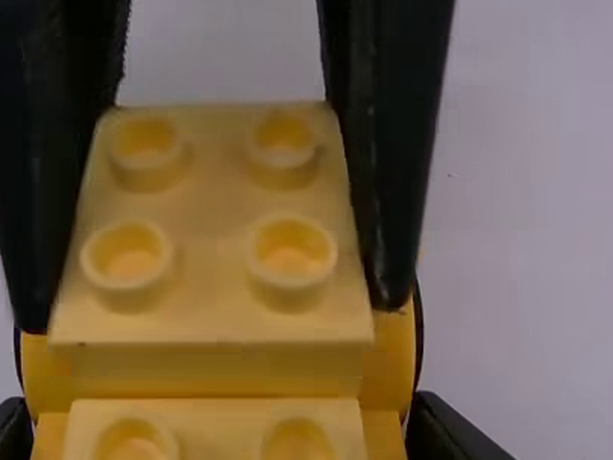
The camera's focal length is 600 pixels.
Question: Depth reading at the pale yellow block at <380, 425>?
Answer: 79 mm.

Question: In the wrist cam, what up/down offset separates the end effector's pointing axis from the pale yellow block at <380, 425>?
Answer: Up: 13 mm.

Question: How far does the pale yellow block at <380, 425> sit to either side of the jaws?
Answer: Right: 21 mm.

